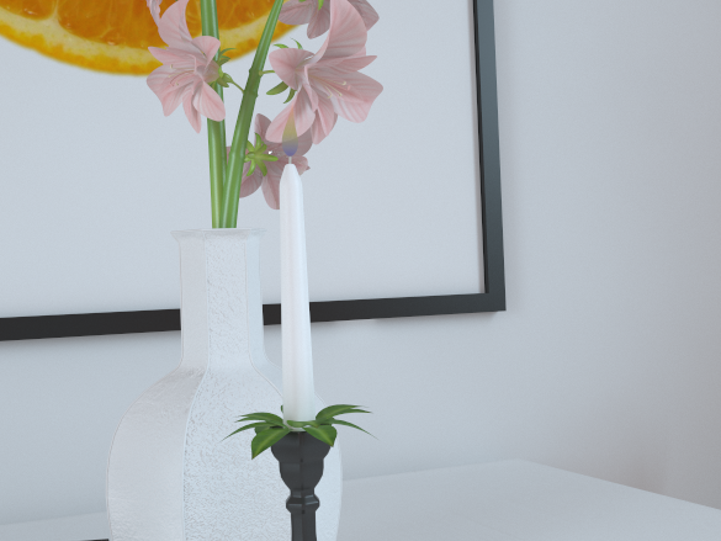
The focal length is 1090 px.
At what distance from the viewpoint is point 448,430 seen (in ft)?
3.93

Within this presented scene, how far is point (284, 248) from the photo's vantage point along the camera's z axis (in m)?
0.55

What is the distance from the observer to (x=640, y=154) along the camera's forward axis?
4.30 feet

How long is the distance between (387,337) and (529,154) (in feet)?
0.90

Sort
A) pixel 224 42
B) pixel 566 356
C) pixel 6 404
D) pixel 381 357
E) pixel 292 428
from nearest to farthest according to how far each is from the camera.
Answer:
pixel 292 428, pixel 6 404, pixel 224 42, pixel 381 357, pixel 566 356

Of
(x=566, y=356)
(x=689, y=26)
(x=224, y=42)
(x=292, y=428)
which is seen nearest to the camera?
(x=292, y=428)

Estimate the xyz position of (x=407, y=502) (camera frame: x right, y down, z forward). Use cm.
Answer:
(4, 21, 100)

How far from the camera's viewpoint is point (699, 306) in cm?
134

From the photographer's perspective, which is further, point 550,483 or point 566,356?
point 566,356

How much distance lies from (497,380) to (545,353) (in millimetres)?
70

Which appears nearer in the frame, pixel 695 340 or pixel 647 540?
pixel 647 540

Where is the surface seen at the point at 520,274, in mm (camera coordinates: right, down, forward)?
(183, 4, 1240)

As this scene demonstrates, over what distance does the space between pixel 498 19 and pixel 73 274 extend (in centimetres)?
55

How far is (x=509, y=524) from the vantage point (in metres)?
0.89

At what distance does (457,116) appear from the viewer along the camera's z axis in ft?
3.93

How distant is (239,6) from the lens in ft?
3.61

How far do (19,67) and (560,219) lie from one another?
61 cm

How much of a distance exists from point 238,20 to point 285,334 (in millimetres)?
627

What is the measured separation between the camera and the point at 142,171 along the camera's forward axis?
3.47ft

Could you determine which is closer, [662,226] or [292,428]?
[292,428]

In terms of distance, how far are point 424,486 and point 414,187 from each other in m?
0.32

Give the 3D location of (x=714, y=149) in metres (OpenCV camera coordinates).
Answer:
(0.45, -0.15, 1.36)

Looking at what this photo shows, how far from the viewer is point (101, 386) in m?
1.05
